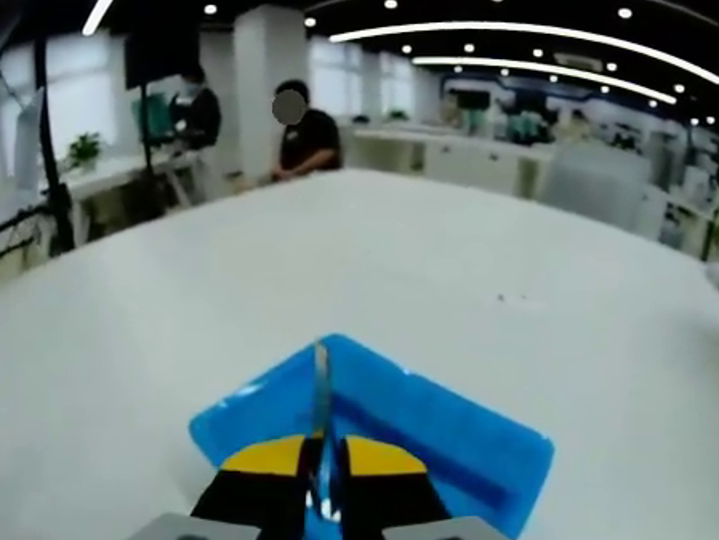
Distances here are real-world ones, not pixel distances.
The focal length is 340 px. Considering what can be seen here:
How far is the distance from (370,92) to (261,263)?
5.501 m

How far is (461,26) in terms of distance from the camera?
3391 millimetres

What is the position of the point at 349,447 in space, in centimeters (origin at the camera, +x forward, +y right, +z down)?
(9.2, -0.2, 5.3)

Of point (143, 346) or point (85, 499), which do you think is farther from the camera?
point (143, 346)

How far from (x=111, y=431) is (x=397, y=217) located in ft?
1.941

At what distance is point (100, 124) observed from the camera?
9.294 feet

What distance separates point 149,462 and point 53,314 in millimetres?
311

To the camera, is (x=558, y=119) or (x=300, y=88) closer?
(x=300, y=88)

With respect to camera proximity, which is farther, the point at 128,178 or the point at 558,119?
the point at 558,119

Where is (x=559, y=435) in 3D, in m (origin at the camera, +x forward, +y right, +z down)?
(0.210, 0.162, 0.127)

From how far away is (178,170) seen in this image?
194.1 centimetres

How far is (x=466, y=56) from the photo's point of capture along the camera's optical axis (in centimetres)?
434.7

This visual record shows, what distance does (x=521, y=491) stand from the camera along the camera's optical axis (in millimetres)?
140

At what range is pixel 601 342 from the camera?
30.8cm

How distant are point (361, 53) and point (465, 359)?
580.2 cm

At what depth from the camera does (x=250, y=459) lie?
8.0 cm

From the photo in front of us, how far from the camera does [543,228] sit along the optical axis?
0.643 meters

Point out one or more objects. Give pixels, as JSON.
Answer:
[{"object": "tweezers", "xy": [321, 378]}]
